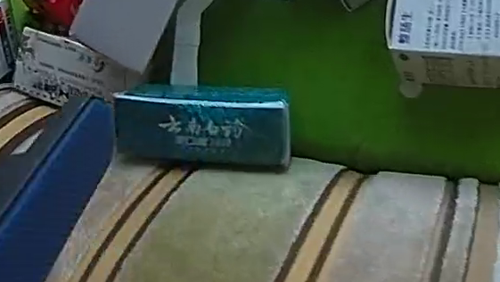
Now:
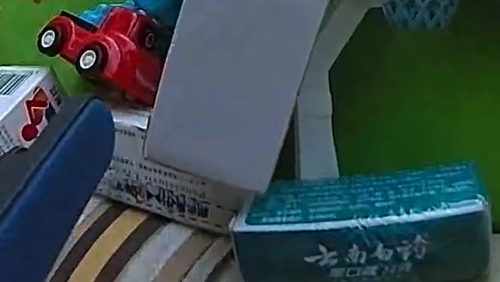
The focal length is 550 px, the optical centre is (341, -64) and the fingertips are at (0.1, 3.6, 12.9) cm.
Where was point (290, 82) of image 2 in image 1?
out of view
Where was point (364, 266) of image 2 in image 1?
[198, 137]
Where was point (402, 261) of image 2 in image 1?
[224, 137]
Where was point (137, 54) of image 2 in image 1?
out of view
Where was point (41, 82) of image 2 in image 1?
[0, 3]
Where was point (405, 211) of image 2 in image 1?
[231, 101]
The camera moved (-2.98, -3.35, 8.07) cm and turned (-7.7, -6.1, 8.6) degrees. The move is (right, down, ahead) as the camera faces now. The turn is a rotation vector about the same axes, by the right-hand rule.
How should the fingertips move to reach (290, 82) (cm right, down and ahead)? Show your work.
Match in image 1: out of view, so can't triangulate
Depth by eye ≈ 13.1 cm
Right of the camera = (x - centre x) * depth / focal length = (290 - 341) * 13.1 / 550 = -1.2 cm
Down from the camera = (y - centre y) * depth / focal length = (82 - (-64)) * 13.1 / 550 = 3.5 cm
Offset = (right, down, depth) - fingertips = (-1.2, 3.5, 13.1) - (0.1, 3.6, 12.9) = (-1.3, -0.1, 0.2) cm
Between the fingers? yes
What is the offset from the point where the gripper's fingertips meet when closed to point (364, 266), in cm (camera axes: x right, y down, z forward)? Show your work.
Match in image 1: (198, 137)
Lens distortion: too large to triangulate
Depth by eye ≈ 12.8 cm
Right of the camera ≈ 0.6 cm
Down from the camera ≈ 8.8 cm
Offset = (right, down, depth) - fingertips = (0.6, 8.8, 12.8) - (0.1, 3.6, 12.9) = (0.5, 5.2, -0.1) cm
Between the fingers? no
